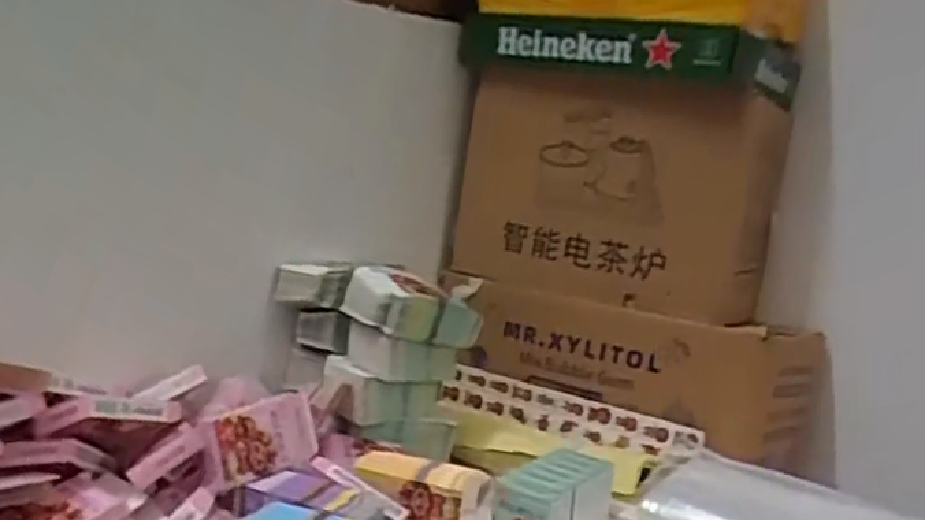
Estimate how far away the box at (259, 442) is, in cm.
83.4
